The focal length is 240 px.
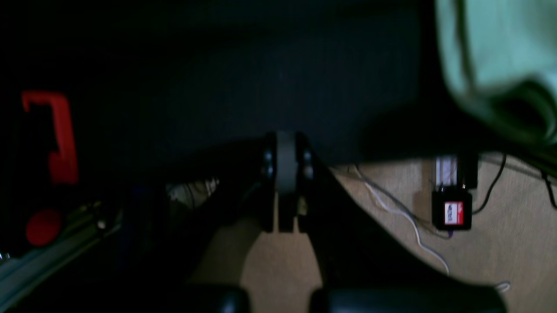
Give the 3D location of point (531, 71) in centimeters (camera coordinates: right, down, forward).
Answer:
(9.8, -3.5, 9.1)

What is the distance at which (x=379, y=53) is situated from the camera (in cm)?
10.5

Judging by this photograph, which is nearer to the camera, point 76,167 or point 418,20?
point 418,20

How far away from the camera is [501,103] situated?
9.6cm

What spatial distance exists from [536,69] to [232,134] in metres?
0.136

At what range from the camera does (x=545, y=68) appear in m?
0.090

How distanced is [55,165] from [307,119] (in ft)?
0.504

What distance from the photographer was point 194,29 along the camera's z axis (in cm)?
11.9

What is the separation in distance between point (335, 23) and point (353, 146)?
0.058m

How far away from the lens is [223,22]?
11.6cm

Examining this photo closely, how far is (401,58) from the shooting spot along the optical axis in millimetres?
103

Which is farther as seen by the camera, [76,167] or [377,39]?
[76,167]

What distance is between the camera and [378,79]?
0.108 metres

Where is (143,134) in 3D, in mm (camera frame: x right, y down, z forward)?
(-84, -15, 142)

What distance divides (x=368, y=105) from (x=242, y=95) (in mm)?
64

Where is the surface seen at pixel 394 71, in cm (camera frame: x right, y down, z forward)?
(5.0, -3.9, 10.6)

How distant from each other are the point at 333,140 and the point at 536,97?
0.080m

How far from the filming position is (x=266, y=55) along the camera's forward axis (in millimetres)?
116

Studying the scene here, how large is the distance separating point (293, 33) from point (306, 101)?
1.24 inches

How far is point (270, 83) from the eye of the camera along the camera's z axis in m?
0.120
